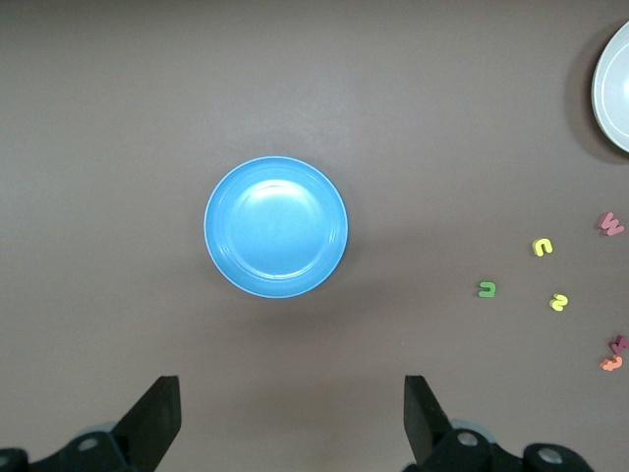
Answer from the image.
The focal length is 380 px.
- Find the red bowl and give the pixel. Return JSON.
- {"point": null}
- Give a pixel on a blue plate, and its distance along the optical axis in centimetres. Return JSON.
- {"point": [275, 225], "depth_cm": 54.5}
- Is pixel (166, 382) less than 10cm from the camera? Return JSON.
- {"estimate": false}
